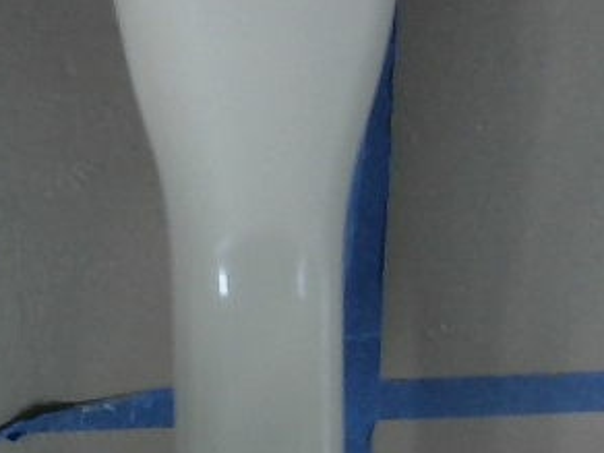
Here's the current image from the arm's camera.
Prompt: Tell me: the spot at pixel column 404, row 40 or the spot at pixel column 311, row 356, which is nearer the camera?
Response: the spot at pixel column 311, row 356

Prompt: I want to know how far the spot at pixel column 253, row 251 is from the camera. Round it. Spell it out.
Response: five inches

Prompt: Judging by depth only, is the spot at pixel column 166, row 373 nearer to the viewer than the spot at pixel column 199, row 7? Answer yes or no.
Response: no

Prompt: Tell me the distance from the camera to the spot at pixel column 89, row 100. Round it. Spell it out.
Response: seven inches

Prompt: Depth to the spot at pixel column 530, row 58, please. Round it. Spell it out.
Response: seven inches

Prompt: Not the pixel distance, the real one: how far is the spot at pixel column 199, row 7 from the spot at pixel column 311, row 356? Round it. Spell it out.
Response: two inches

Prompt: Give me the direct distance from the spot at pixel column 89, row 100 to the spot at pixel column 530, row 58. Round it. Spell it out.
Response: three inches

